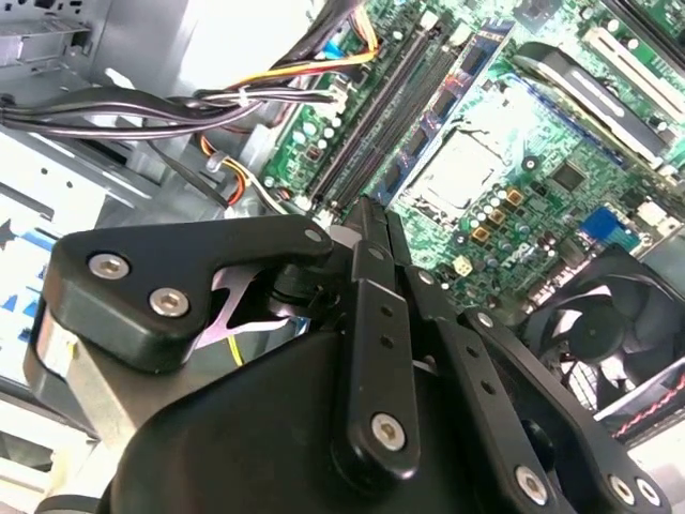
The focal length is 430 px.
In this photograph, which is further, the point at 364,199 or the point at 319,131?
the point at 319,131

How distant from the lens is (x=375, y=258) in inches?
4.75

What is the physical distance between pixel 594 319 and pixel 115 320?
0.896 ft

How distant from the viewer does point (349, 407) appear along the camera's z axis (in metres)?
0.066

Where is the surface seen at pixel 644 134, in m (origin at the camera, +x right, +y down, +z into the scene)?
(0.159, -0.062, 0.220)

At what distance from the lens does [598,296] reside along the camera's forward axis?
0.276 m

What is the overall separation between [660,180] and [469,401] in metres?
0.227

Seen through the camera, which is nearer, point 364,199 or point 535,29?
point 364,199

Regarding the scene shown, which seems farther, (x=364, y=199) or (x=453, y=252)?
(x=453, y=252)

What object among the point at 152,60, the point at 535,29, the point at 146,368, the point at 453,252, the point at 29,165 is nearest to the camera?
the point at 146,368

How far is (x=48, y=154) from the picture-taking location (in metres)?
0.162

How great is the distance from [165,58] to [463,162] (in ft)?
0.726

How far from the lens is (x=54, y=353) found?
0.078 metres

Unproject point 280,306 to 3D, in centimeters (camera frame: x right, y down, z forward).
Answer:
(-1.6, 1.4, 11.3)

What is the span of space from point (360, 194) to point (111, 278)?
0.831 feet

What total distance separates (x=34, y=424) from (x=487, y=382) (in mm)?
537

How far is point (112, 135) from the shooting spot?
0.691 ft

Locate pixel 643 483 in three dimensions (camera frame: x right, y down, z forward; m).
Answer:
(0.062, 0.047, 0.085)

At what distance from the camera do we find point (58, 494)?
41.9 centimetres

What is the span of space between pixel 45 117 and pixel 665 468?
348 mm

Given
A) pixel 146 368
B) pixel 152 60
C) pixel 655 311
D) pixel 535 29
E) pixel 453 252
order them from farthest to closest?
1. pixel 453 252
2. pixel 152 60
3. pixel 535 29
4. pixel 655 311
5. pixel 146 368

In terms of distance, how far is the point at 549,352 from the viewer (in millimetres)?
287

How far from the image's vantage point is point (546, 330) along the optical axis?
0.297m
